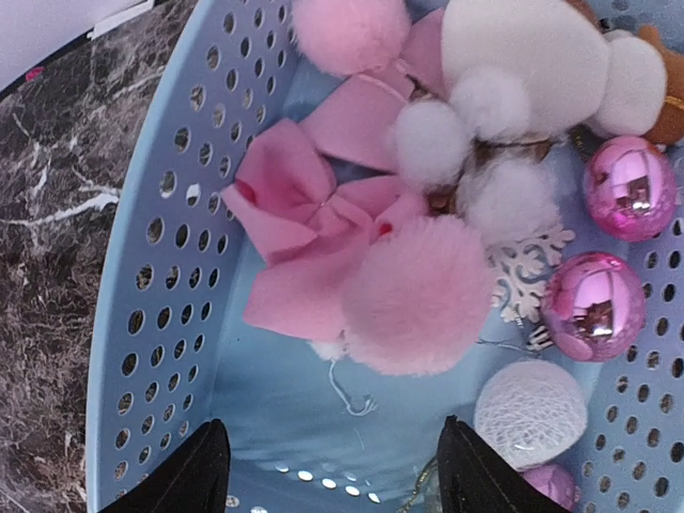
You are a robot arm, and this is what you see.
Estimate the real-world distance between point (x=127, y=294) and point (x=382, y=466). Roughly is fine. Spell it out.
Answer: Five inches.
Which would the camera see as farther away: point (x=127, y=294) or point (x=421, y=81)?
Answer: Point (x=421, y=81).
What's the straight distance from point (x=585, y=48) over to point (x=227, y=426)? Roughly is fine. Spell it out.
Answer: Nine inches.
